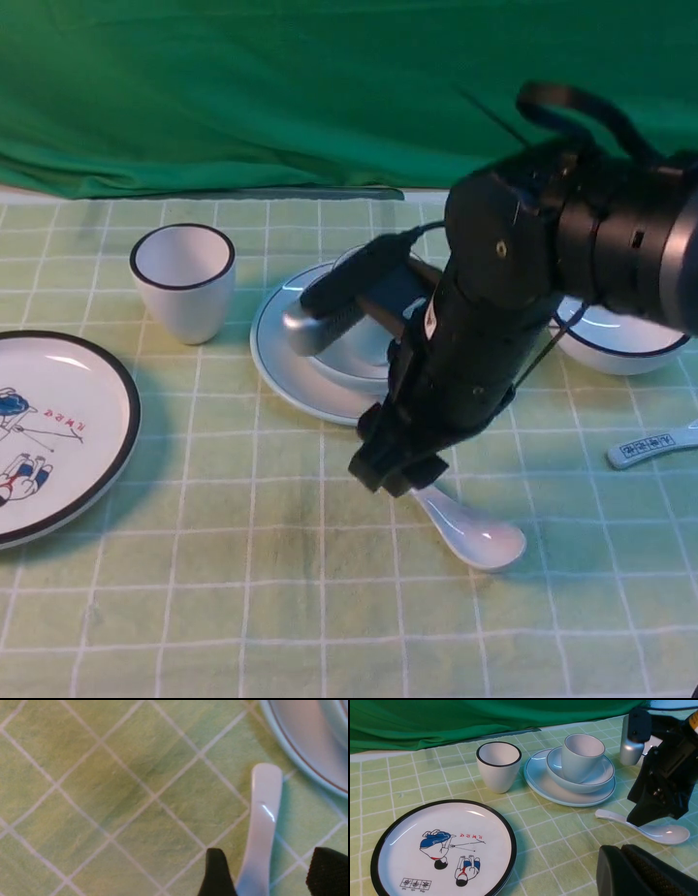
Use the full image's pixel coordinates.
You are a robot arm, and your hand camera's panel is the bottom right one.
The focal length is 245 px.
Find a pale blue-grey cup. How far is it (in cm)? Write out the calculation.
Position in the image: (580, 757)
Endpoints: (561, 750), (595, 764)
Size in the image = √((595 - 561)² + (764 - 750)²) = 37 px
Real size ≈ 6.3 cm
Distance = focal length × real size / size in the image = 245 × 6.3 / 37 = 41.7 cm
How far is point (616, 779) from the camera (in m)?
0.517
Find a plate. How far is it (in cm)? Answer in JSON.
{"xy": [540, 781], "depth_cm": 47.4}
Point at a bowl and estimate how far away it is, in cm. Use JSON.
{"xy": [594, 781], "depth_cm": 45.9}
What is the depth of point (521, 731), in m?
0.613
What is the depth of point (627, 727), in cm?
28.7
